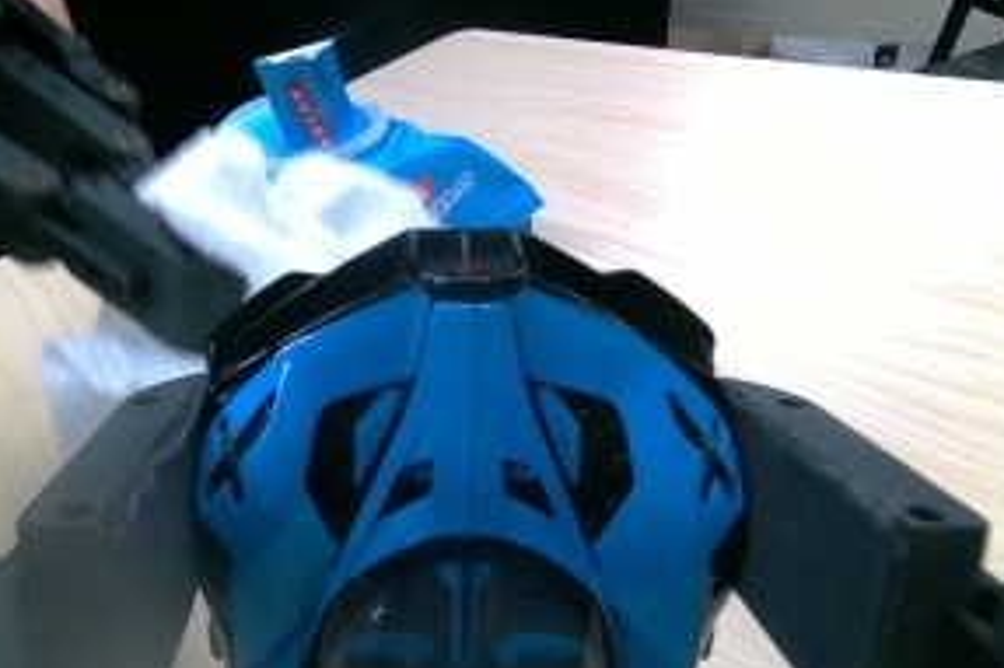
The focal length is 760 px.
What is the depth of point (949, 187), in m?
0.345
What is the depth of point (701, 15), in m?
2.043
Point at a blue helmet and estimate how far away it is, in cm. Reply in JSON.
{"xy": [470, 505], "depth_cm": 7.2}
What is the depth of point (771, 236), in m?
0.349
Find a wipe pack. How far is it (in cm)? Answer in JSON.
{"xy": [306, 117], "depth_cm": 36.1}
